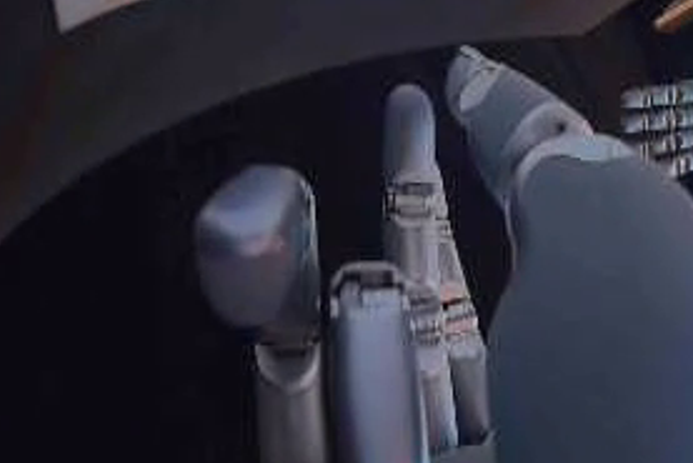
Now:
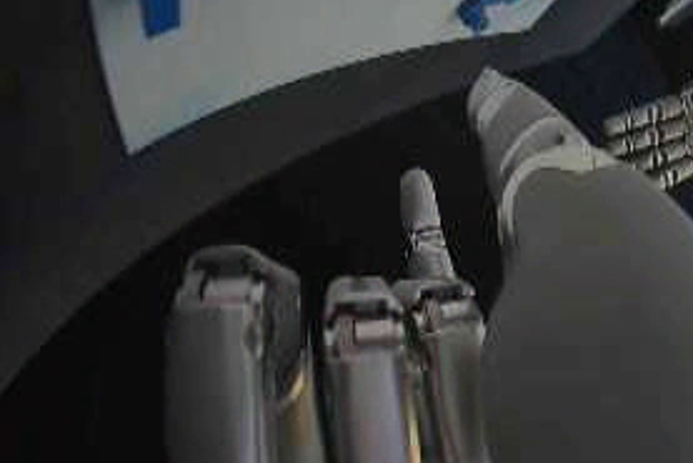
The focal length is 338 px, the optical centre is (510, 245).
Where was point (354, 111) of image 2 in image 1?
[343, 35]
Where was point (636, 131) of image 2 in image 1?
[654, 110]
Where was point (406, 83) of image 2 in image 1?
[405, 18]
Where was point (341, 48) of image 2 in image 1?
out of view
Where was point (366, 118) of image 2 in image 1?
[355, 50]
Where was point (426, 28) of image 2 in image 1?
out of view
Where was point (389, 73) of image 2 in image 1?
out of view
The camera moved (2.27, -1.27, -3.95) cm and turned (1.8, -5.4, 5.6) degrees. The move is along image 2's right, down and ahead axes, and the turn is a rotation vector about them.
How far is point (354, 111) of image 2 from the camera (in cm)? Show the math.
In image 1: (343, 35)
Lens distortion: too large to triangulate
Depth by eye: about 27.8 cm
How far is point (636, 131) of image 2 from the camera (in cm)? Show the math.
In image 1: (654, 110)
Lens distortion: too large to triangulate
Depth by eye: about 33.0 cm
